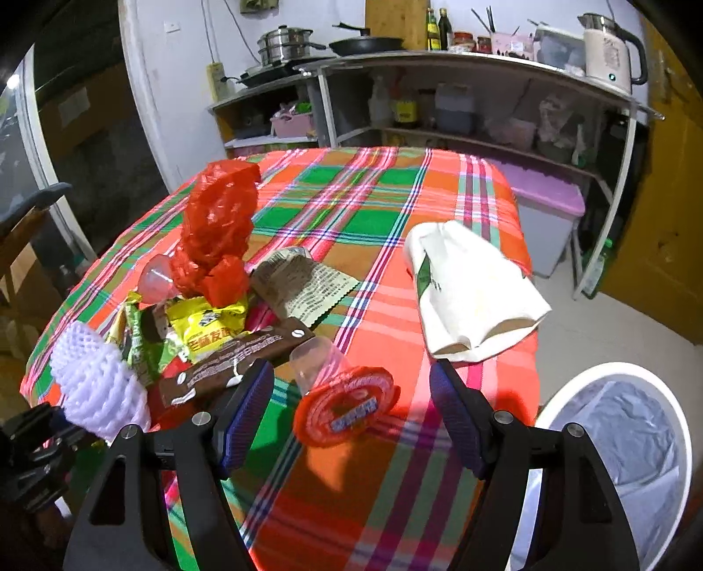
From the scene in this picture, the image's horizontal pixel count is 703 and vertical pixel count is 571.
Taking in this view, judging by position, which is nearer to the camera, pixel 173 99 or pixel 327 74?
pixel 327 74

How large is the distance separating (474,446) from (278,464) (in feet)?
0.305

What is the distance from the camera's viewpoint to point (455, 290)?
0.137 m

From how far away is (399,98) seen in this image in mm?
901

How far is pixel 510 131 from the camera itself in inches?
28.73

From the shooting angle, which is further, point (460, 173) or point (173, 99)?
point (173, 99)

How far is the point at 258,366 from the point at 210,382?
0.042 meters

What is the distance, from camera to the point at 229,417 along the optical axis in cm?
7.4

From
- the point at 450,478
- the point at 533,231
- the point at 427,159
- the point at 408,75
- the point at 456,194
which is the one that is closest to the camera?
the point at 450,478

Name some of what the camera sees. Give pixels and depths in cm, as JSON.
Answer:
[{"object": "table", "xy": [352, 207], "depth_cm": 26.9}, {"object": "orange-lidded cup", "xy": [343, 406], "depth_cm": 10.1}]

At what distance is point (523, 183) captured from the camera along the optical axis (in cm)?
68.8

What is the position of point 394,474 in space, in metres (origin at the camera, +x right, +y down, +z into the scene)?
(0.020, 0.082, 0.102)

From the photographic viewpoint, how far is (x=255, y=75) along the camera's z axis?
817mm

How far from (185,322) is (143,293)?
6.8cm

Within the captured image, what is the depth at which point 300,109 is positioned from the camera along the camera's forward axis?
2.802ft

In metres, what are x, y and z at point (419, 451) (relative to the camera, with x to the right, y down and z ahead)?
(0.033, 0.073, 0.109)

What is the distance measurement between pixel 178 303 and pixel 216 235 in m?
0.057

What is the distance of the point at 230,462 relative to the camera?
0.063 metres
